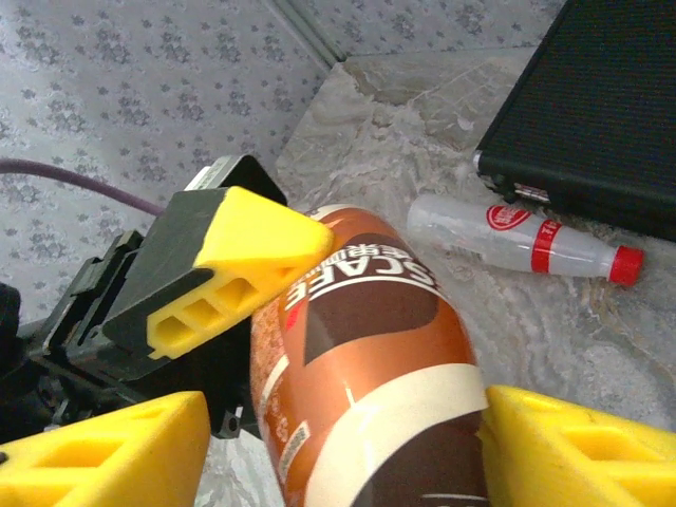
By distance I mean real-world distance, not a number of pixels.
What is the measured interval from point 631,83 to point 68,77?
648 millimetres

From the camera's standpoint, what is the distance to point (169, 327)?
128 millimetres

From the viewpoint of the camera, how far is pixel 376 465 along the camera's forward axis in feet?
0.210

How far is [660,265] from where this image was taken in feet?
1.069

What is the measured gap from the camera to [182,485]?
83 millimetres

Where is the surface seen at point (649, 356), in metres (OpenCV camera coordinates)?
(0.233, 0.077, 0.308)

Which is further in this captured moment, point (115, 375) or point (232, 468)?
point (232, 468)

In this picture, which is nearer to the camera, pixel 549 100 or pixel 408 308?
pixel 408 308

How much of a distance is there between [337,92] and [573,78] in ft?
1.379

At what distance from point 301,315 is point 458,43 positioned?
1.959ft

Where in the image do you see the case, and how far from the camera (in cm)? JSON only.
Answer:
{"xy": [603, 106], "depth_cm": 34.0}

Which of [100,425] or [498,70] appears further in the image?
[498,70]

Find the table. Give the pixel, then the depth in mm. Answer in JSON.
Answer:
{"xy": [421, 116], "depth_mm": 559}

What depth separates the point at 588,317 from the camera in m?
0.342

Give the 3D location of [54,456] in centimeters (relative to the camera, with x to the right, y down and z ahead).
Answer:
(-4.7, 3.3, 6.7)

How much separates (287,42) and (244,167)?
24.25 inches

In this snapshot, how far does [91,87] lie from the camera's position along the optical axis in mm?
569

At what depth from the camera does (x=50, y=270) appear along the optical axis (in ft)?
1.986

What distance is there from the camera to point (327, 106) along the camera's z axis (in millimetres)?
711
